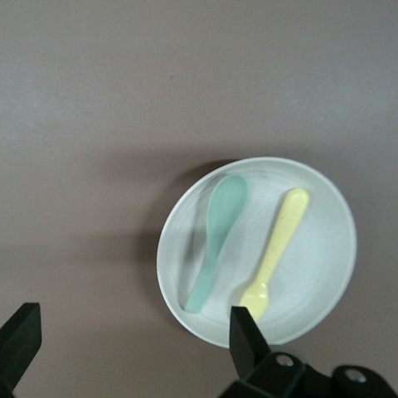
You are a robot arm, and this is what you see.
how far ahead of the gripper tips is the plate at (x=319, y=249) along its axis
(a) 12.1 centimeters
(b) 5.9 centimeters
(c) 17.4 centimeters
(d) 8.4 centimeters
Answer: c
Which way is the plate at (x=319, y=249), left or right of the gripper jaws?
(a) right
(b) left
Answer: a
